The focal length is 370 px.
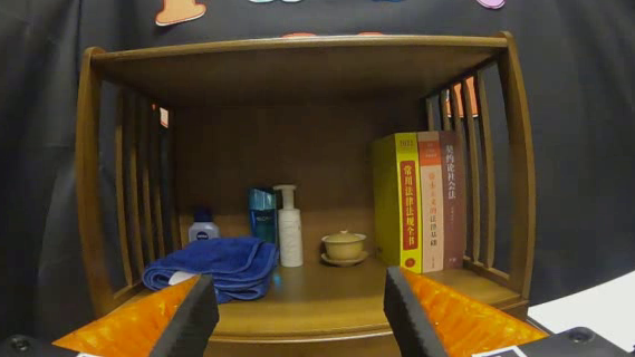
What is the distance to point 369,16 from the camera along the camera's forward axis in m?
1.193

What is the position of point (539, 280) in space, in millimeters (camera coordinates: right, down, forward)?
(878, 499, 1215)

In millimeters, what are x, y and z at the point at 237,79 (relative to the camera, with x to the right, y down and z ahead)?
(-126, -175, 541)

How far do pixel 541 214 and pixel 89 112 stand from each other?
142.8cm

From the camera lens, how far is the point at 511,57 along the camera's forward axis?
0.439 metres

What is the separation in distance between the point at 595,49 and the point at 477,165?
1259 mm

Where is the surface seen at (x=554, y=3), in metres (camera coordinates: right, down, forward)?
(1.134, -0.879, 1.256)

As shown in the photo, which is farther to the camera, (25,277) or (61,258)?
(61,258)

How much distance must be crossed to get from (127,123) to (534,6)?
1657mm

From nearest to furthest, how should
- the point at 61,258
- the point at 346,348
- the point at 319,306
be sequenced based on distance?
the point at 346,348 < the point at 319,306 < the point at 61,258

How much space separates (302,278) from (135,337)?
572mm

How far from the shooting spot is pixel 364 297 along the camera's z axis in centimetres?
53.4

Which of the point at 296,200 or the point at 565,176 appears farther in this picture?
the point at 565,176

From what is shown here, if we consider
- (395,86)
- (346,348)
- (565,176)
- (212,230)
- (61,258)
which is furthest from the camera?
(565,176)

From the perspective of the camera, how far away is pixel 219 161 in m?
0.763

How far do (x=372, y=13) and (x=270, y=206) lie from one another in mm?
940

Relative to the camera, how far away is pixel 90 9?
1.033m

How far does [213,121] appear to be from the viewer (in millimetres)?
760

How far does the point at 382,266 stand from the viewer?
2.269 feet

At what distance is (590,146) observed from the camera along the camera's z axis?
47.99 inches

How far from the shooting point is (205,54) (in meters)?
0.411

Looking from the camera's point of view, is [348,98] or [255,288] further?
[348,98]

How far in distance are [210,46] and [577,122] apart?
1457 millimetres
